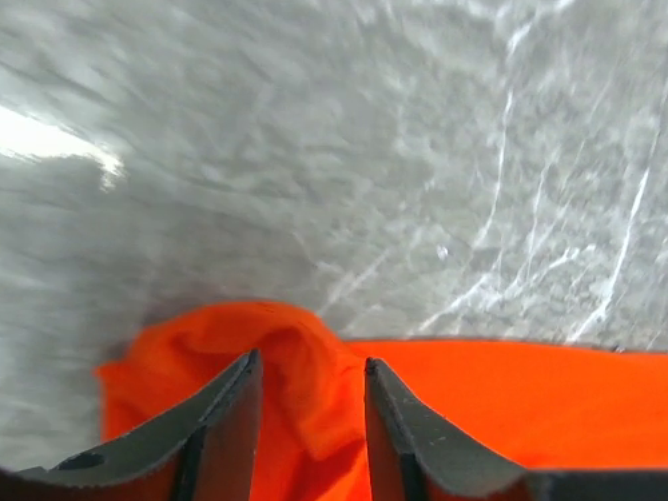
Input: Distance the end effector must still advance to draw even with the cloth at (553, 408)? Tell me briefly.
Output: The cloth at (553, 408): 0.082 m.
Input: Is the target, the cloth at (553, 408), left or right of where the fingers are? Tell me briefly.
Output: Hmm, right.
